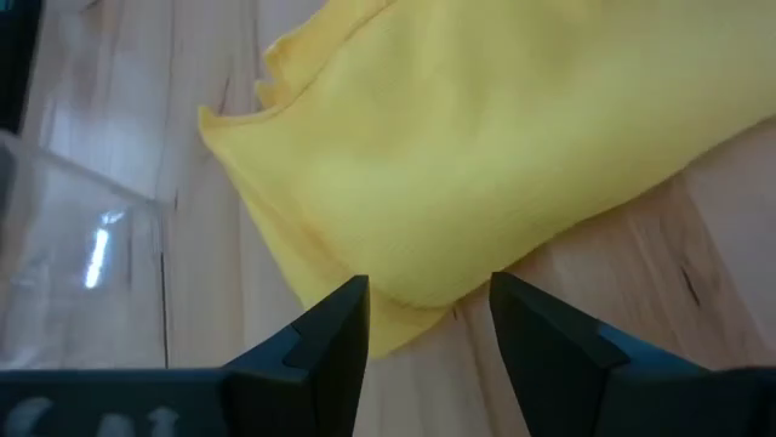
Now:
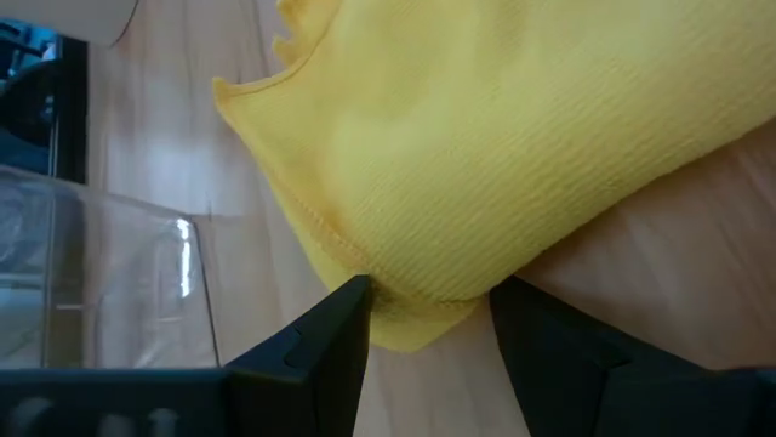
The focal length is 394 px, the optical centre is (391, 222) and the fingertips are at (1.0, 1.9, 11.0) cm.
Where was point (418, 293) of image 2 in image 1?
[395, 299]
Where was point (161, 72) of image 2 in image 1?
[137, 54]
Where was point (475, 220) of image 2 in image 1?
[451, 244]
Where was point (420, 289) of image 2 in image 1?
[396, 296]
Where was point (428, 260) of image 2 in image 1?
[406, 273]
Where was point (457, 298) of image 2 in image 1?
[430, 305]
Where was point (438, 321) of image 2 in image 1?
[411, 325]
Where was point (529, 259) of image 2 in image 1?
[489, 276]
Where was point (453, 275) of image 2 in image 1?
[428, 285]
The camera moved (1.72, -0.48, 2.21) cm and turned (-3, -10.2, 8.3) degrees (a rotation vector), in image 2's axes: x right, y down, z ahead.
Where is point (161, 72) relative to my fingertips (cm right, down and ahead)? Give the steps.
In image 1: (137, 54)
Lens distortion: small
Without the rotation = (137, 54) rotated by (3, 10.2, -8.3) degrees = (202, 78)
Disparity in x = 202 − 161 = 41 px
Pixels from centre = 202 − 391 = -189 px
Depth = (focal length × move right − pixels from centre × move ahead) ÷ disparity = (394 × 1.72 − (-189) × 2.21) ÷ 41 = (677.68 − (-417.69)) ÷ 41 = 1095.37 ÷ 41 = 26.7 cm
Right of the camera ≈ -15.7 cm
Down from the camera ≈ -10.3 cm
Offset = (right, down, depth) − fingertips = (-15.7, -10.3, 26.7) − (1.0, 1.9, 11.0) = (-16.7, -12.2, 15.7) cm
Between the fingers? no
